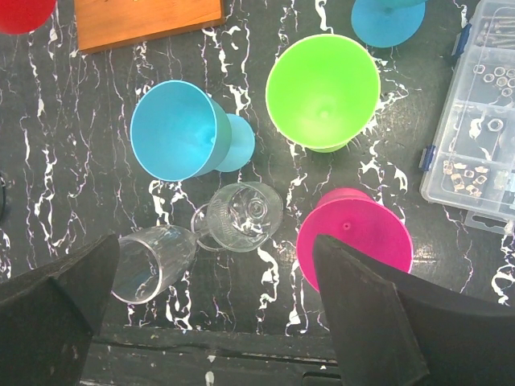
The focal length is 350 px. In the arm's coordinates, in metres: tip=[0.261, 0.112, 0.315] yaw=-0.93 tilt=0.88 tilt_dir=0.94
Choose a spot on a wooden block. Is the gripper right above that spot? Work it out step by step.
Wooden block: pixel (117, 23)
Where the gripper would land: (285, 201)
Gap right in the picture ≈ -0.229 m
Gap up in the picture ≈ 0.235 m
Picture right, in the arm's axes = (cos(yaw), sin(yaw)) = (cos(-0.93), sin(-0.93)) = (0.598, -0.802)
Picture up, in the arm's axes = (-sin(yaw), cos(yaw)) = (0.802, 0.598)
Move = gap right × picture right + gap up × picture up = -0.229 × (0.598, -0.802) + 0.235 × (0.802, 0.598) = (0.052, 0.324) m
New position = tip + move = (0.261, 0.112) + (0.052, 0.324) = (0.313, 0.436) m
Length of the move = √(0.052² + 0.324²) = 0.328 m
Lined up (within 0.02 m)? 0.328 ≥ 0.02, so no
